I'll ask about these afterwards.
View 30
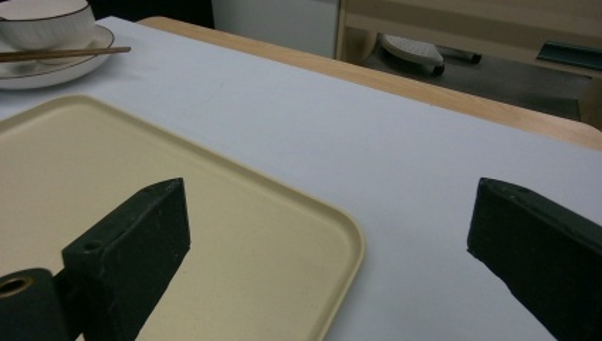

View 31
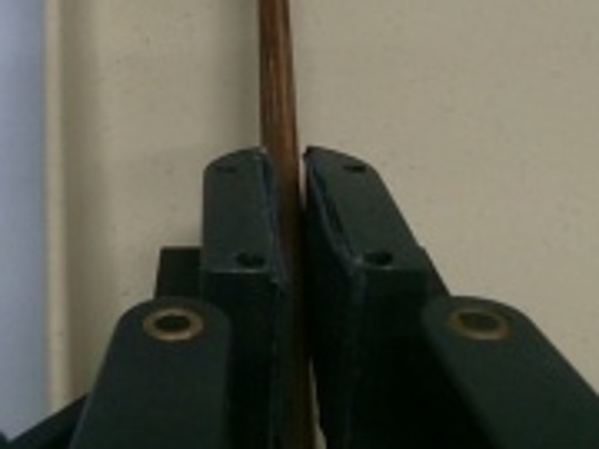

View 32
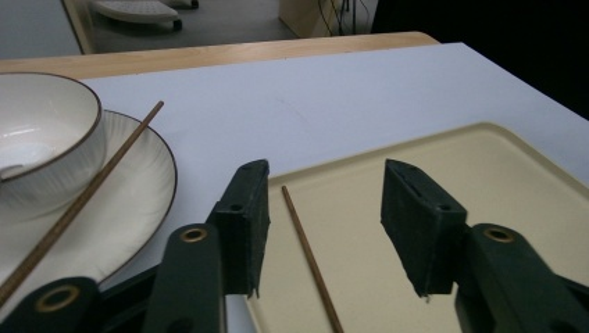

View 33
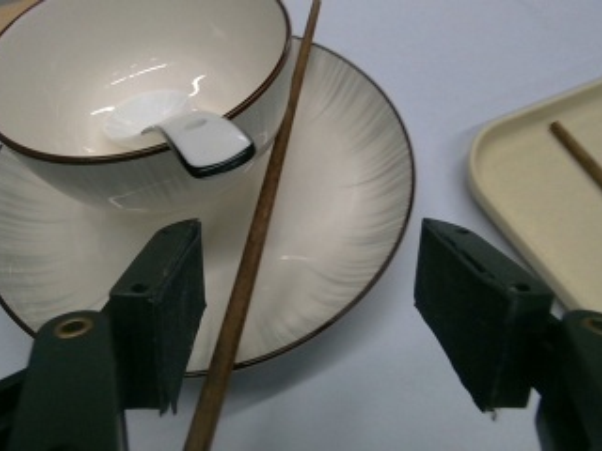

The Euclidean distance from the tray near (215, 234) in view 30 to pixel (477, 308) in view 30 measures 18 centimeters.
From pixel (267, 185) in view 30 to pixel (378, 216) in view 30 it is 9 centimeters.
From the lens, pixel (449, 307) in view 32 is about 22 centimeters away.
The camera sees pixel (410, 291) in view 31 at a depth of 8 centimeters.
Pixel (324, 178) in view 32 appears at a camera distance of 29 centimeters.
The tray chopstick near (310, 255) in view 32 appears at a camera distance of 23 centimeters.
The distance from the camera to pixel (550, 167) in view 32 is 35 centimeters.
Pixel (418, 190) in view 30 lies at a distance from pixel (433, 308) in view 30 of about 11 centimeters.
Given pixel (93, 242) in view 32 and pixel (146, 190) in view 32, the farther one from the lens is pixel (146, 190) in view 32.
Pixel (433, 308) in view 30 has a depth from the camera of 19 centimeters.
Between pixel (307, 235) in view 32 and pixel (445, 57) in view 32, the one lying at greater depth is pixel (445, 57) in view 32.
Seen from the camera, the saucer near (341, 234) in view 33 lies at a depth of 18 centimeters.
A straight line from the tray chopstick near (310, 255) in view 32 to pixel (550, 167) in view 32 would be 32 centimeters long.
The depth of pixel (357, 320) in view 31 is 8 centimeters.
